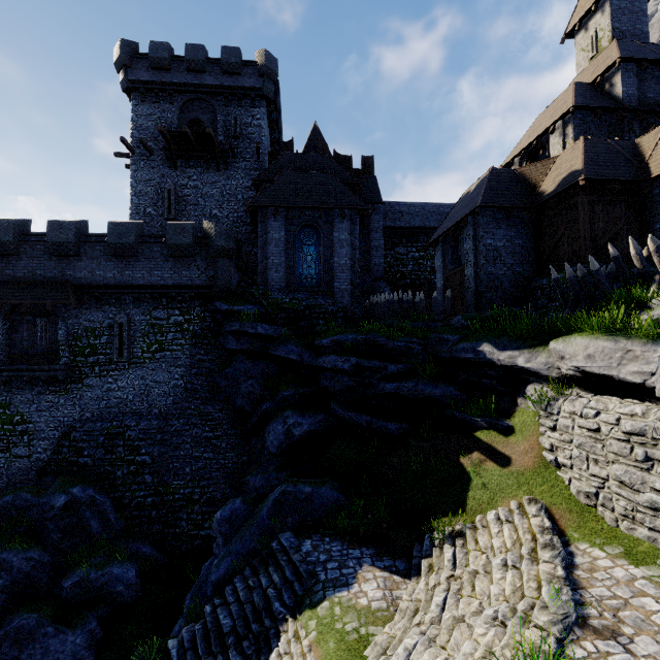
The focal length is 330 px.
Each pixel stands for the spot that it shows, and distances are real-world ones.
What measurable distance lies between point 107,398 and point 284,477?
11.0 metres

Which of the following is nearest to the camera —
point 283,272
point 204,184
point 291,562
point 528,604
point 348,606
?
point 528,604

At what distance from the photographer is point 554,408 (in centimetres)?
917

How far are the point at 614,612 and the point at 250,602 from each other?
8375mm

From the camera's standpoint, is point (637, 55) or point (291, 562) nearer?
point (291, 562)

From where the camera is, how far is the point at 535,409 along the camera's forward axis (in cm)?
1009

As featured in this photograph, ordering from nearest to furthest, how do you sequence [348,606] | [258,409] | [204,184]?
[348,606] < [258,409] < [204,184]

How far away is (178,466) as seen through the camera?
17.7 m

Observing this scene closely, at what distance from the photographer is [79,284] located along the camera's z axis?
1781 centimetres

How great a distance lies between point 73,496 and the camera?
51.2ft

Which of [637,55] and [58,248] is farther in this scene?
[637,55]

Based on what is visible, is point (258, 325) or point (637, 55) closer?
point (258, 325)

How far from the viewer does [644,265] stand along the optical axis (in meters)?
9.60

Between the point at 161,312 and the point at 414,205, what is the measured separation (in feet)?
83.8

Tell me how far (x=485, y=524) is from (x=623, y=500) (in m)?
3.13

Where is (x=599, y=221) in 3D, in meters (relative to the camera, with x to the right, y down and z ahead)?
(12.03, -4.85, 14.72)

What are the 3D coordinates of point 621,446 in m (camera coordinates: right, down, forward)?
(6.40, 2.55, 7.25)

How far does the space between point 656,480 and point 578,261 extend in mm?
11246

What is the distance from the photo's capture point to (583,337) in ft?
28.3

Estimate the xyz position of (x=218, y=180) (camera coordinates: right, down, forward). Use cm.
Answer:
(-840, -1119, 2478)

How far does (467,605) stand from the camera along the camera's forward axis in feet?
21.3

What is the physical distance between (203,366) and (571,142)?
80.6 feet

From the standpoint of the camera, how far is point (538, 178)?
18156 millimetres
